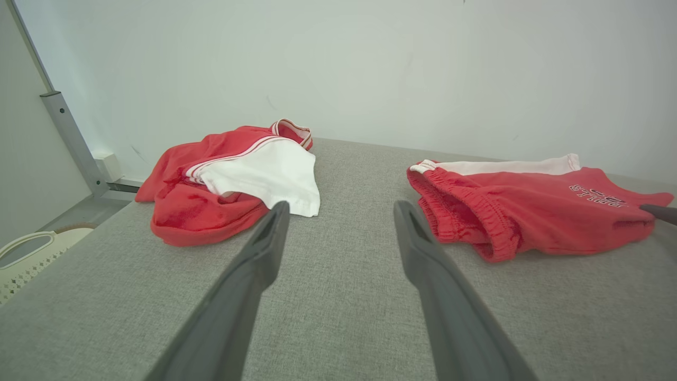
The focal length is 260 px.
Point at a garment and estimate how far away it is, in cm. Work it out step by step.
Location: (224, 176)
Endpoints: (155, 203), (314, 161)
Apparent size = sqrt((314 - 155)**2 + (203 - 161)**2) = 164 px
Physical size ~ 16.4 cm
Distance = focal length * physical size / apparent size = 260 * 16.4 / 164 = 26.0 cm
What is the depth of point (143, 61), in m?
0.631
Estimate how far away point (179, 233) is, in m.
0.215
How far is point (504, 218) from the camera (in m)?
0.213
